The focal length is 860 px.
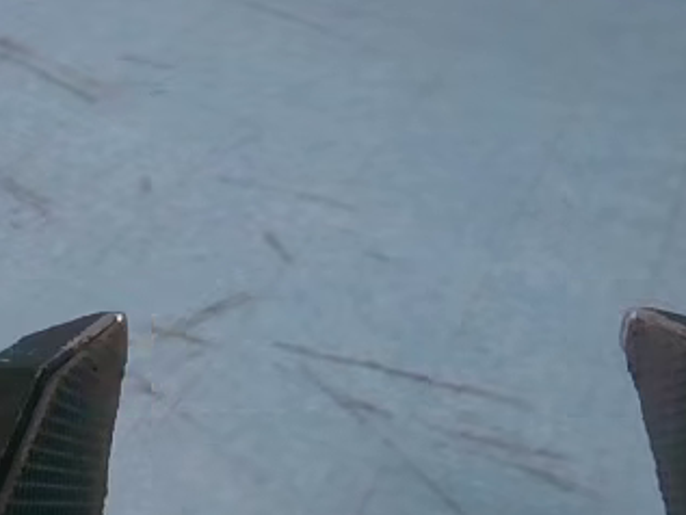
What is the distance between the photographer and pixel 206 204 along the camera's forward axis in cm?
19.1

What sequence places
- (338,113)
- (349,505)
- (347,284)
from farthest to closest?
(338,113), (347,284), (349,505)

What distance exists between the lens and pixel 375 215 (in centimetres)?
19.2

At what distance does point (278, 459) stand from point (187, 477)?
0.015 m

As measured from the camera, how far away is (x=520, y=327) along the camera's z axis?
0.171 meters

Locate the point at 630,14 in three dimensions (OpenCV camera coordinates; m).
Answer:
(0.088, -0.075, 0.269)

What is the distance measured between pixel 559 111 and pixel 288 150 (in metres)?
0.072

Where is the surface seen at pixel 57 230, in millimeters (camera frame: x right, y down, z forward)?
(-62, -6, 181)

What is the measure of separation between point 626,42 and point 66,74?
0.161 metres

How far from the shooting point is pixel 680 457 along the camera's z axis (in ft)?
0.311

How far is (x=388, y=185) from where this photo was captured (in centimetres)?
20.0

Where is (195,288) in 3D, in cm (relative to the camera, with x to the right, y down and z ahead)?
(-3.0, 0.6, 17.1)

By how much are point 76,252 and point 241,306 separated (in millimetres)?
38

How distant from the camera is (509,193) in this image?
200 mm

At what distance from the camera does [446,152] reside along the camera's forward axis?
210mm

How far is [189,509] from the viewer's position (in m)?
0.136

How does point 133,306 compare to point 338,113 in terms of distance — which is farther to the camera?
point 338,113

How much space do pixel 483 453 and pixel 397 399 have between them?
0.70 inches

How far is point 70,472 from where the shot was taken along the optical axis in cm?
8.0

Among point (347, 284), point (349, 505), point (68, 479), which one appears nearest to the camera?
point (68, 479)

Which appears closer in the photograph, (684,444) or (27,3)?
(684,444)

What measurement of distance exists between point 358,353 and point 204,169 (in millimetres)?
64

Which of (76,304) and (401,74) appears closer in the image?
(76,304)
